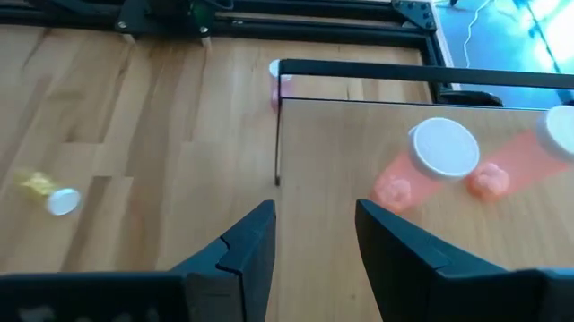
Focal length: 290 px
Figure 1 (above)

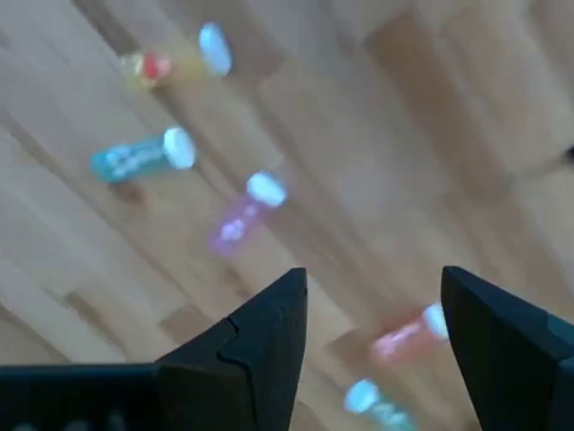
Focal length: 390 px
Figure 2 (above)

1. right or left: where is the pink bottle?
Right.
